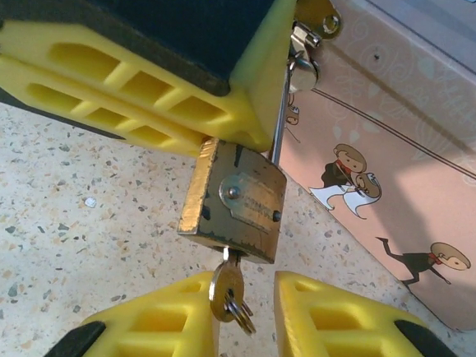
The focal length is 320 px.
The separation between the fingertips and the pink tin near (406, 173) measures 6.5 centimeters.
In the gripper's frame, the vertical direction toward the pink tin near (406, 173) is up.
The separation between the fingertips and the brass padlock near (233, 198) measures 3.2 centimeters.
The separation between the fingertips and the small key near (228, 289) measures 1.9 centimeters.
